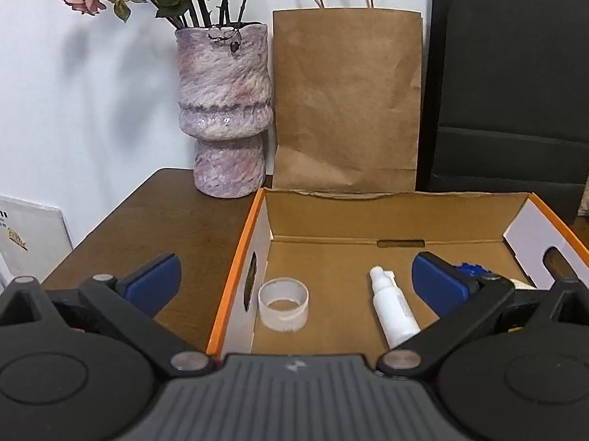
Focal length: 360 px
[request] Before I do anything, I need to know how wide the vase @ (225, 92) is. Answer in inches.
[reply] 5.0 inches
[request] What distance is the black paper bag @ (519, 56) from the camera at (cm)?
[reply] 37.2 centimeters
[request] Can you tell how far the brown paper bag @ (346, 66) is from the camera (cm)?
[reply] 46.3 centimeters
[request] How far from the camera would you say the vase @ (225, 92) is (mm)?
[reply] 438 millimeters
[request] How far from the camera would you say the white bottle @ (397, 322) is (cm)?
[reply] 26.6 centimeters
